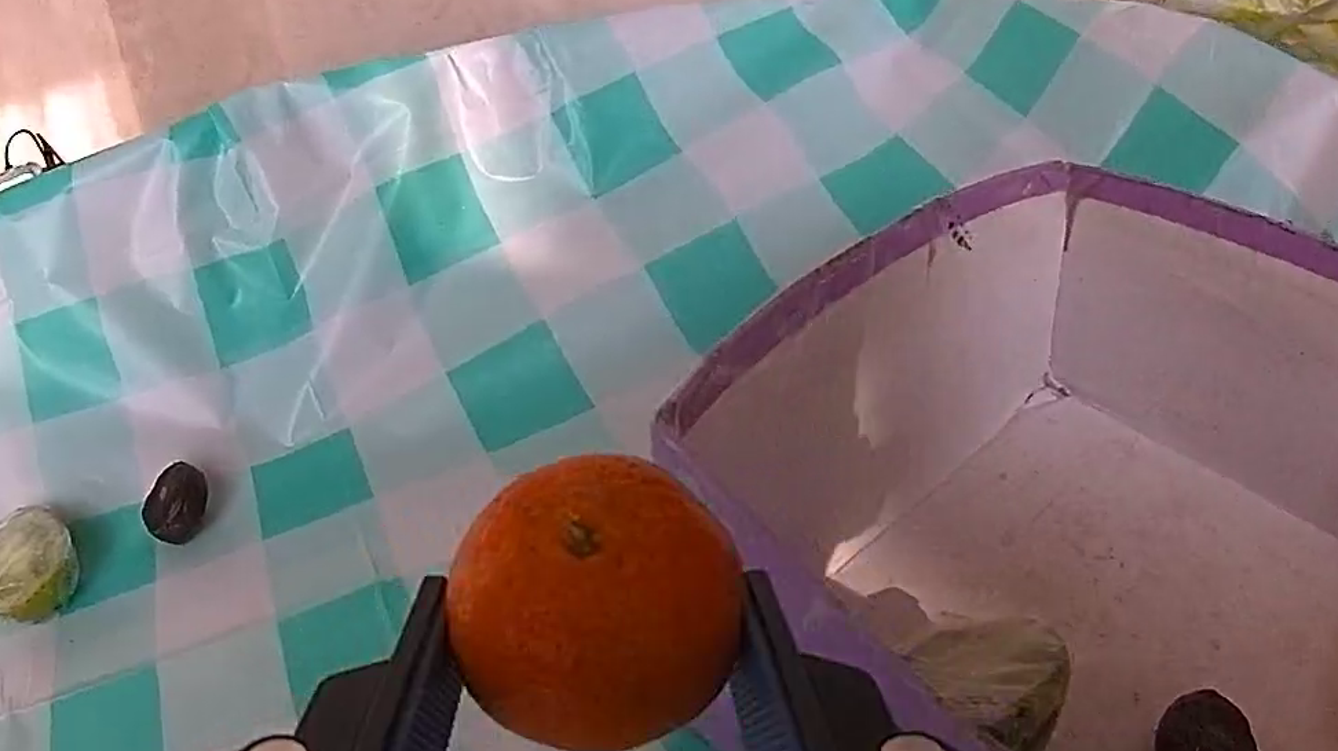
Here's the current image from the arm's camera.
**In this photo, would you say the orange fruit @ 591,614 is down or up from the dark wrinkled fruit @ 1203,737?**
Up

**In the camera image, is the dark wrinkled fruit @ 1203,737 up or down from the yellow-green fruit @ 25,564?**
Down

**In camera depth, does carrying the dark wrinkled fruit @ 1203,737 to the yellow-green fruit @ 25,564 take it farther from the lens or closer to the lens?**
Farther

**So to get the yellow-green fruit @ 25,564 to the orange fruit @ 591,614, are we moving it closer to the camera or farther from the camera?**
Closer

